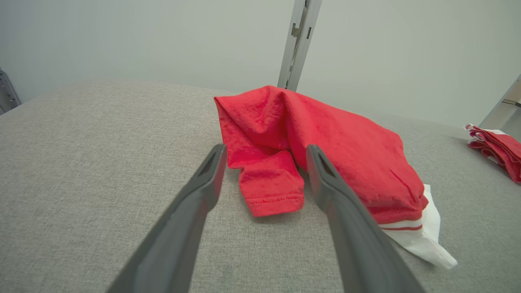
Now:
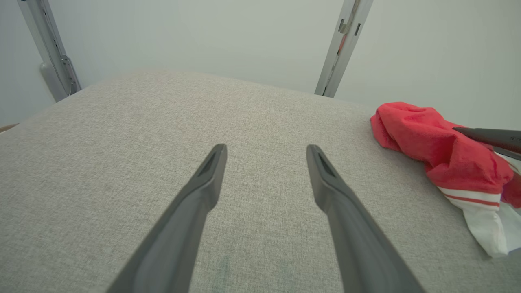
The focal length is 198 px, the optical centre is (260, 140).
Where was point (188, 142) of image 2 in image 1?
[131, 155]
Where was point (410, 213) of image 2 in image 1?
hidden
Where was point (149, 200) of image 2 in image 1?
[84, 222]
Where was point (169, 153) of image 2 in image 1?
[110, 169]
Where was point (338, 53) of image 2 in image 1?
[293, 56]
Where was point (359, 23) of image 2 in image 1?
[309, 27]
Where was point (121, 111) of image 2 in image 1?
[57, 128]
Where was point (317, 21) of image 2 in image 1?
[270, 25]
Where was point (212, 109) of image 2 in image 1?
[161, 118]
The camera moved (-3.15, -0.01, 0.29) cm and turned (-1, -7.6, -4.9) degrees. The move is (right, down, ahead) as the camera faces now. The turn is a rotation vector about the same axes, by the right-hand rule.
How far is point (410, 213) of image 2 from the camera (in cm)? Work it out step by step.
Match in image 1: hidden, so can't triangulate
Estimated depth ≈ 20.9 cm
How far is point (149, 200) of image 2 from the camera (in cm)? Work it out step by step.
Match in image 1: (84, 222)
Lens distortion: too large to triangulate
Estimated depth ≈ 18.3 cm
